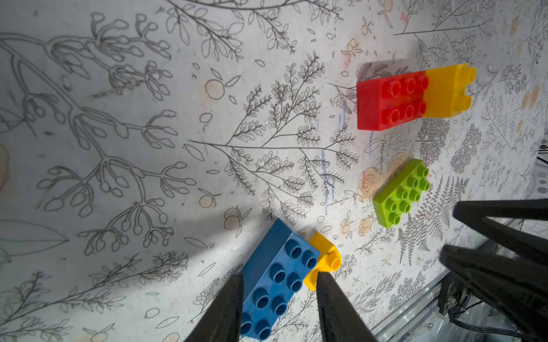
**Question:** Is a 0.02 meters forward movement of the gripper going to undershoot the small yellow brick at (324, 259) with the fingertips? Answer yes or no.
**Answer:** yes

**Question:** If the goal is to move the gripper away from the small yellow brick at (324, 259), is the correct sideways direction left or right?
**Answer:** left

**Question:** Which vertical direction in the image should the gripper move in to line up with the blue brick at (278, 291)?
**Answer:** down

